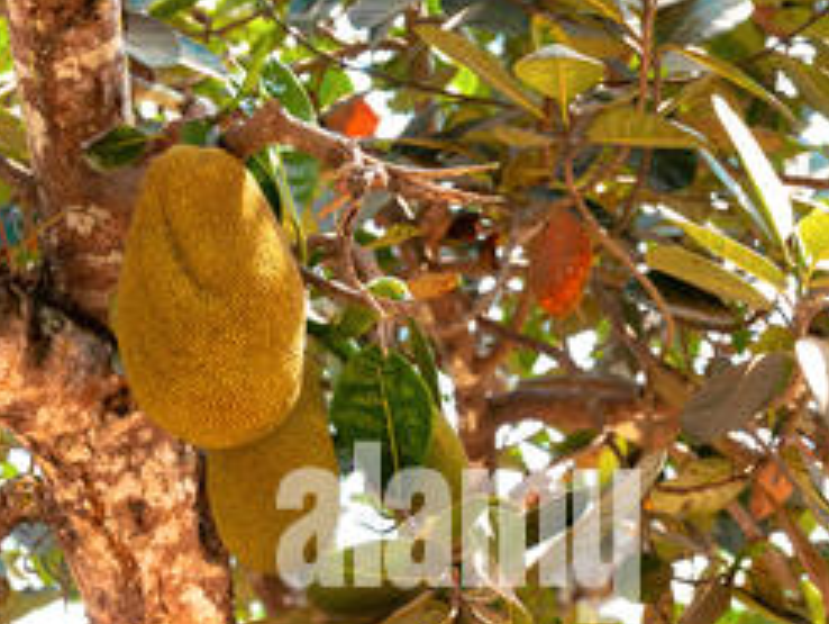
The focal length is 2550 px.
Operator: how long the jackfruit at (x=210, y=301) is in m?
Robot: 0.36
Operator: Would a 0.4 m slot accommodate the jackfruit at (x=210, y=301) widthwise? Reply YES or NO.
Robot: YES
